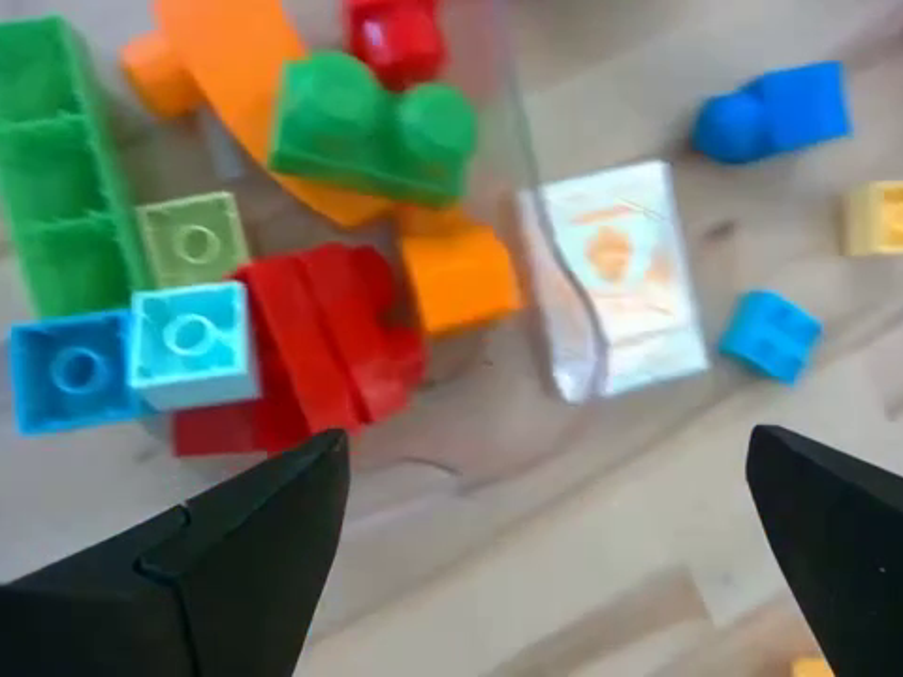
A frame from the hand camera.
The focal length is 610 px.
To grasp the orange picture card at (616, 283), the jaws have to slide right.
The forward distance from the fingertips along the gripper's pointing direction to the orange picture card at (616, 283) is 15.1 centimetres.
